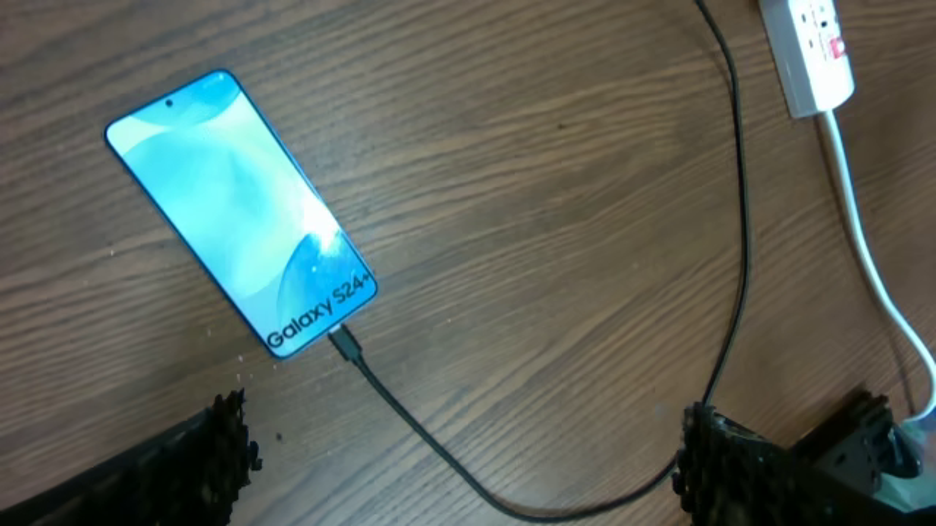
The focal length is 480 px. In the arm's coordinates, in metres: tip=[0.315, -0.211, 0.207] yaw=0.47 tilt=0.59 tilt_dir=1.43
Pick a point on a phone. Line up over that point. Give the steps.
Phone: at (199, 148)
Going straight down, the gripper lands at: (344, 322)
Offset right in the image ≈ -0.081 m
Offset up in the image ≈ 0.099 m
Image right, in the arm's axes = (cos(yaw), sin(yaw)) = (cos(0.47), sin(0.47)) = (0.892, 0.453)
Image up, in the arm's axes = (-sin(yaw), cos(yaw)) = (-0.453, 0.892)
Move = offset right · image right + offset up · image up = -0.081 · (0.892, 0.453) + 0.099 · (-0.453, 0.892) = (-0.117, 0.052) m
New position = tip + move = (0.315, -0.211) + (-0.117, 0.052) = (0.198, -0.159) m
Distance to move = √((-0.117)² + 0.052²) = 0.128 m
Lined up before moving (within 0.02 m)? 0.128 ≥ 0.02, so no
